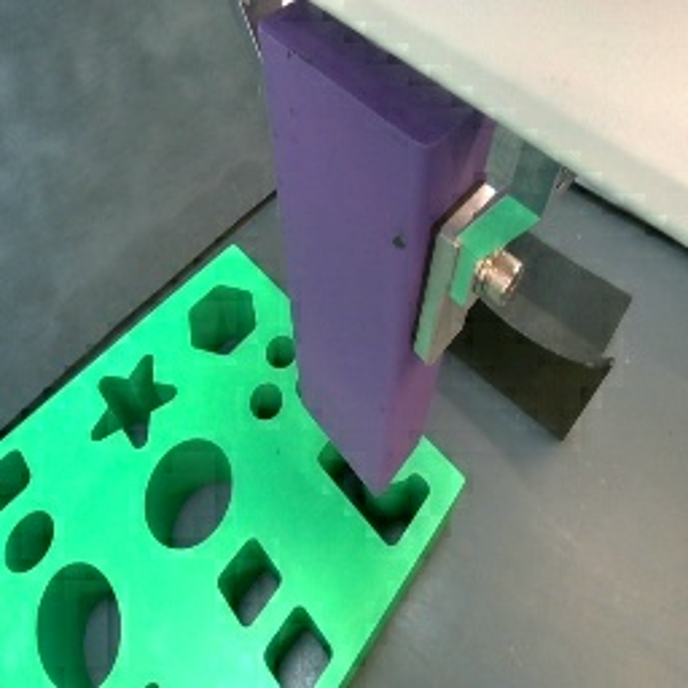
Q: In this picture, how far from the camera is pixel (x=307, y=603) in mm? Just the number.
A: 223
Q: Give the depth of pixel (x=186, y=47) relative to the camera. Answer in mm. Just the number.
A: 397
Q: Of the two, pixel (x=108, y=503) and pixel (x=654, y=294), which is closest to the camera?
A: pixel (x=108, y=503)
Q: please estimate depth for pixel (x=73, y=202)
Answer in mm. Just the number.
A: 348
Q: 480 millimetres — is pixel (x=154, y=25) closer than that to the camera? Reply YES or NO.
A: YES.
